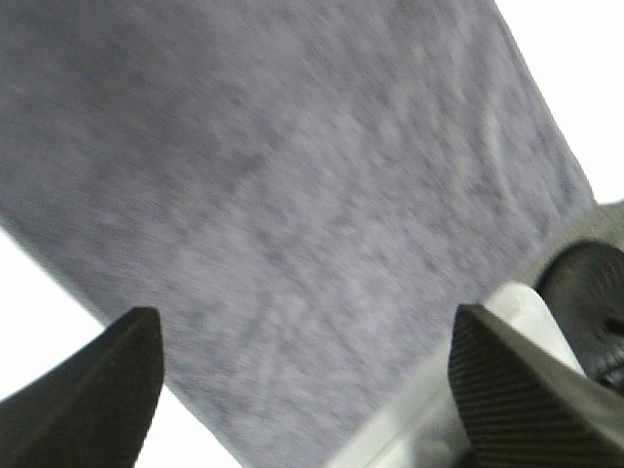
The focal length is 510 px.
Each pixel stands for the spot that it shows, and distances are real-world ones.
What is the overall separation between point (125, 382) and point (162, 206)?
0.19 metres

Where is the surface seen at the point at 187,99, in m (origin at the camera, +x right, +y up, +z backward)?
(-0.068, 0.074, -0.276)

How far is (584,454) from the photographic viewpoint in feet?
0.23

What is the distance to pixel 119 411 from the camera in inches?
3.78

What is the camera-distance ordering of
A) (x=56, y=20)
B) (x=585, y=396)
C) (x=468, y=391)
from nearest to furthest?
(x=585, y=396)
(x=468, y=391)
(x=56, y=20)

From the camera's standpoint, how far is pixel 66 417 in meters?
0.07

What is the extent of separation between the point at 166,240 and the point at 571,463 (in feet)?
0.79

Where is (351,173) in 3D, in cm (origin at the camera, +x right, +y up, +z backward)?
(2.5, 3.8, -32.2)

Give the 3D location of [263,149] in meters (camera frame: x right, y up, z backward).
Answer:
(-0.029, 0.050, -0.297)

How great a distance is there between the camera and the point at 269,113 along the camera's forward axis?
295mm

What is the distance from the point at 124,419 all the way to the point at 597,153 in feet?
1.36

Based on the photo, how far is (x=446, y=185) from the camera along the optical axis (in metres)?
0.35

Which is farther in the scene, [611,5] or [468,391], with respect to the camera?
[611,5]

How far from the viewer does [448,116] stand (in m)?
0.34

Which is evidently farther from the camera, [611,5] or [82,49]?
[611,5]

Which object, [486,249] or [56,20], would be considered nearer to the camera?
[56,20]

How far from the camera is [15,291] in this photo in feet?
0.85

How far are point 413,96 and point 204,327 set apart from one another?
0.648ft

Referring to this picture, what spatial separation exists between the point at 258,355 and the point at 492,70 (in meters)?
0.25

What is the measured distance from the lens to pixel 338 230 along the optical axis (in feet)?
1.06

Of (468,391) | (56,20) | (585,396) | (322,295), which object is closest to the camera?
(585,396)

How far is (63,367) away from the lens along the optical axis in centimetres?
8.9

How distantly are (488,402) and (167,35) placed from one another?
24.3 centimetres
